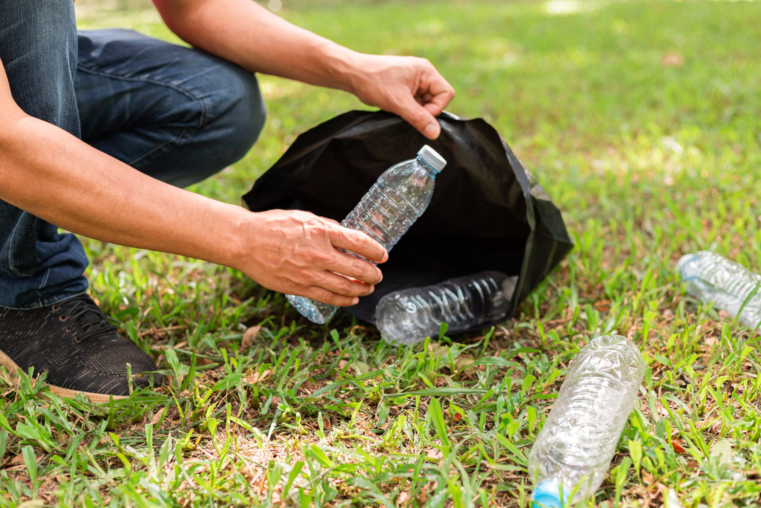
the black plastic garbage bag at (456,212) depth (from camera): 1018 mm
the clear plastic water bottle at (386,213) observed depth: 971 mm
camera range to the spot at (663,185): 1281 mm
the spot at (0,297) depth value: 858 mm
the spot at (226,399) observed depth: 855 mm
the spot at (125,111) range from camera: 1000 mm
